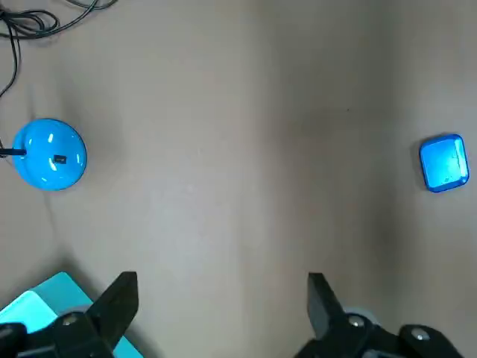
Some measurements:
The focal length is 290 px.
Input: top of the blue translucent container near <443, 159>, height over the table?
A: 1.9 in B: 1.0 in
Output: B
